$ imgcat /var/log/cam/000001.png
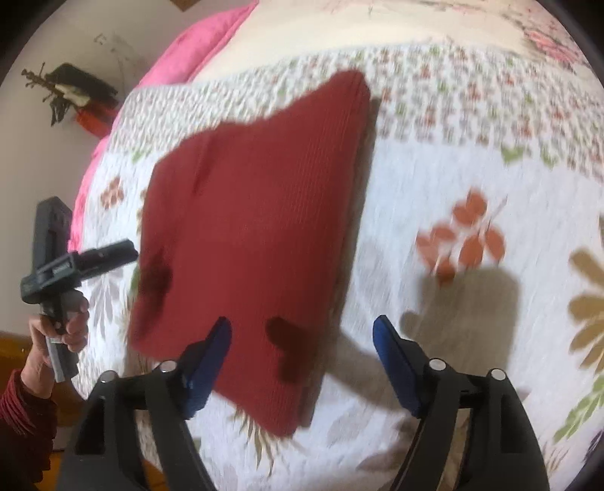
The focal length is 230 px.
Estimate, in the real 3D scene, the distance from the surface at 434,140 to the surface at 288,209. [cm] Going straight from the surface at 434,140 to the surface at 288,209 covers 14.0 cm.
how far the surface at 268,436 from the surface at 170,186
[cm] The 3D distance between the surface at 268,436 and the surface at 170,186 comes to 28.9 cm.
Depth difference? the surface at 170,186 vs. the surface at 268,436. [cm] The range offset of the surface at 170,186 beyond the surface at 268,436 is 6.4 cm.
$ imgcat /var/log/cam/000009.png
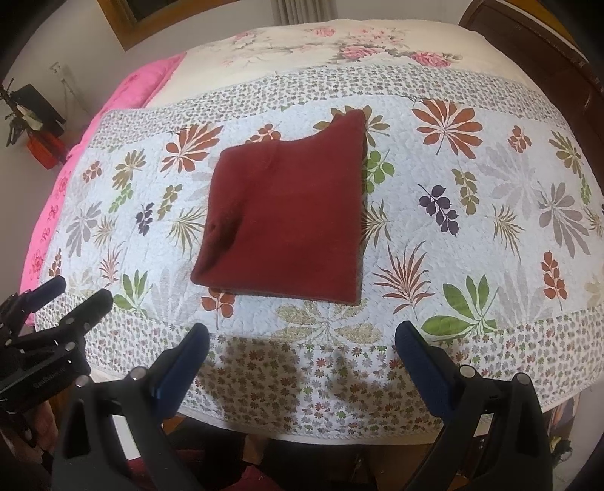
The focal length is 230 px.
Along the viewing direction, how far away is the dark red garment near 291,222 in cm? The distance from the camera to the dark red garment near 291,222 is 29.8 cm.
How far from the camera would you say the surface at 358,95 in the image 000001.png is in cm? By my estimate, the surface at 358,95 in the image 000001.png is 17.0 cm from the camera.
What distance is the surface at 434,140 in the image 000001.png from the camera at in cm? The surface at 434,140 in the image 000001.png sits 15.8 cm from the camera.
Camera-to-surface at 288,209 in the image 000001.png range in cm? In camera coordinates, the surface at 288,209 in the image 000001.png has a depth of 16.4 cm.
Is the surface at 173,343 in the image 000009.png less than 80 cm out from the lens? yes
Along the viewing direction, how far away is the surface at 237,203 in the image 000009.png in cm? The surface at 237,203 in the image 000009.png appears at a camera distance of 31.3 cm.
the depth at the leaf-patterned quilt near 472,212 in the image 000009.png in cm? Seen from the camera, the leaf-patterned quilt near 472,212 in the image 000009.png lies at a depth of 29.6 cm.
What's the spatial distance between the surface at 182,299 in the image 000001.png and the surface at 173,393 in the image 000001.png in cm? The distance separating the surface at 182,299 in the image 000001.png and the surface at 173,393 in the image 000001.png is roughly 16.4 cm.
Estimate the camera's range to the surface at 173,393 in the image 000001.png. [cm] The surface at 173,393 in the image 000001.png lies at roughly 6.2 cm from the camera.
